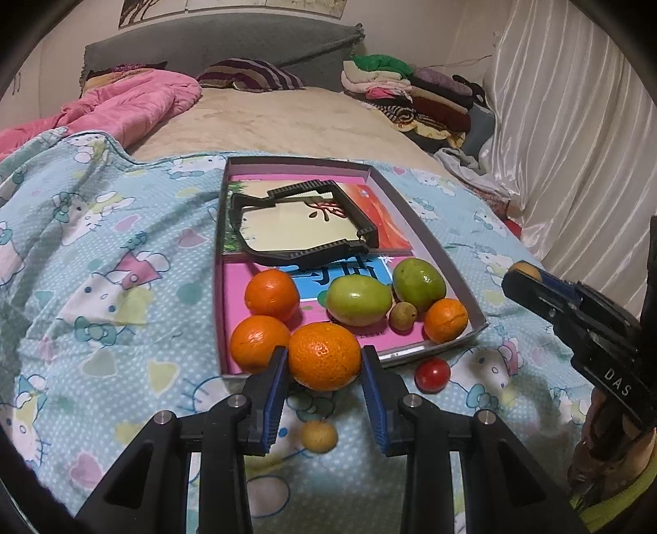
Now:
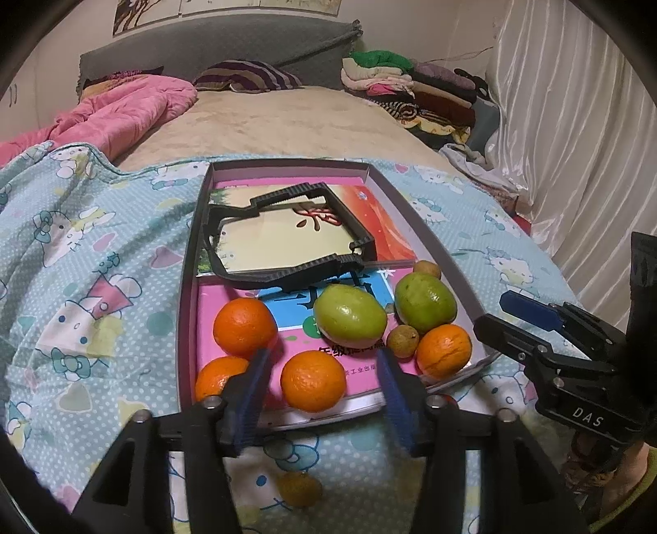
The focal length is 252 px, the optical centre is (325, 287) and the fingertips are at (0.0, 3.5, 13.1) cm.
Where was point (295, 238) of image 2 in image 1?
[307, 226]
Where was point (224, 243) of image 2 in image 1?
[245, 228]
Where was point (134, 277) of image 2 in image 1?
[163, 253]
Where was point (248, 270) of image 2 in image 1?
[268, 251]
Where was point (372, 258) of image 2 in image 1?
[374, 245]
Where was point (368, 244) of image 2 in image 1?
[372, 233]
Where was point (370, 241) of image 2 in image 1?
[374, 230]
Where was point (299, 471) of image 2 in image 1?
[317, 420]
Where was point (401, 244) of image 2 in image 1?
[398, 235]
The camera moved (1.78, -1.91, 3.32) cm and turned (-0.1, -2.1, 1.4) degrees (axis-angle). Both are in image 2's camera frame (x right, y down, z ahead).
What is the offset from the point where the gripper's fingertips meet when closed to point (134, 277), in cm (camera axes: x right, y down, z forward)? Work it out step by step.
In image 1: (163, 253)
Lens distortion: too large to triangulate
Depth ≈ 16.7 cm
Right of the camera ≈ -16.1 cm
Down from the camera ≈ -0.9 cm
Offset = (right, down, depth) − fingertips = (-16.1, -0.9, 16.7) − (0.0, 3.5, 13.1) = (-16.1, -4.4, 3.6) cm
Is that point where the fingertips would close? no
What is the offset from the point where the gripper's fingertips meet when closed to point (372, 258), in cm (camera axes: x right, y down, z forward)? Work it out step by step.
In image 1: (374, 245)
Lens distortion: small
Corrected for the turn = (374, 245) rotated by (0.1, 2.1, -1.4) degrees = (383, 243)
Shift in y = 243 − 258 = -15 px
Pixels from centre = 243 − 287 = -44 px
Depth = (focal length × move down − pixels from centre × move ahead) / shift = (252 × (-1.91) − (-44) × 3.32) / (-15) = (-481.32 − (-146.08)) / (-15) = -335.24 / (-15) = 22.3 cm
Right of the camera = (x − centre x) × depth / focal length = (372 − 325) × 22.3 / 252 = 4.2 cm
Down from the camera = (y − centre y) × depth / focal length = (258 − 287) × 22.3 / 252 = -2.6 cm
Offset = (right, down, depth) − fingertips = (4.2, -2.6, 22.3) − (0.0, 3.5, 13.1) = (4.2, -6.1, 9.2) cm
Is that point where the fingertips would close? no
